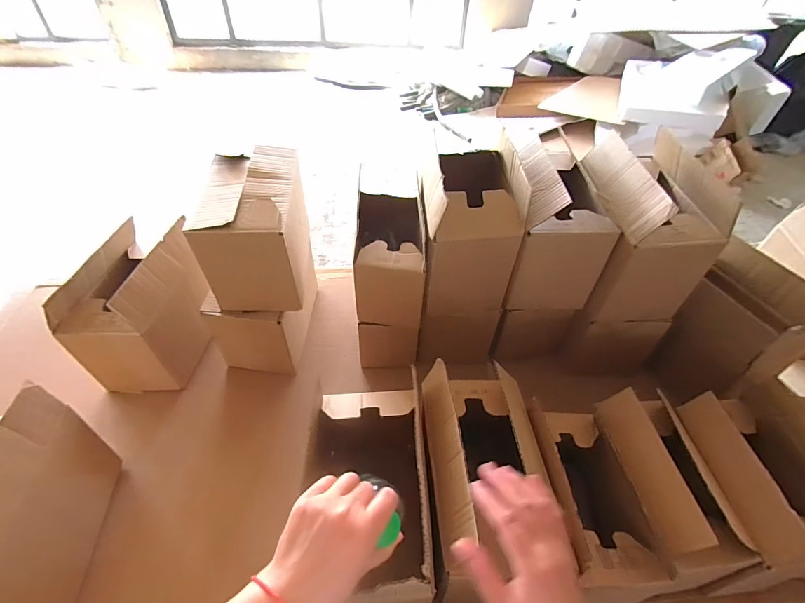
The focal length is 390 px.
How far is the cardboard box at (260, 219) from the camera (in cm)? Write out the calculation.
Endpoints: (257, 146), (257, 311)
Actual size ≈ 27.1 cm
Size in the image = 311 - 146 = 165 px
Distance from the camera = focal length × actual size / size in the image = 390 × 27.1 / 165 = 64.1 cm
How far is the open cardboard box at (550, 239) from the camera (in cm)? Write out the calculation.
Endpoints: (531, 131), (532, 310)
Actual size ≈ 29.5 cm
Size in the image = √((532 - 531)² + (310 - 131)²) = 179 px
Distance from the camera = focal length × actual size / size in the image = 390 × 29.5 / 179 = 64.3 cm
